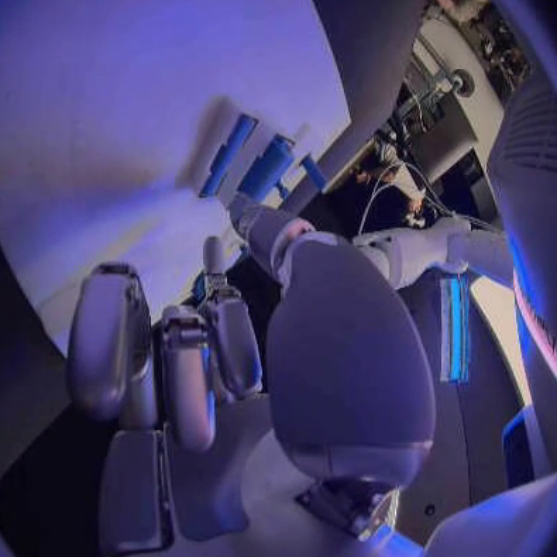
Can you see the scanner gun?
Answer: no
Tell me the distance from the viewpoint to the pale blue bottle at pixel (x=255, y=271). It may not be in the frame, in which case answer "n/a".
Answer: n/a
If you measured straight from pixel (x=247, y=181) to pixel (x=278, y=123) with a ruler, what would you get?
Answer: roughly 4.9 centimetres
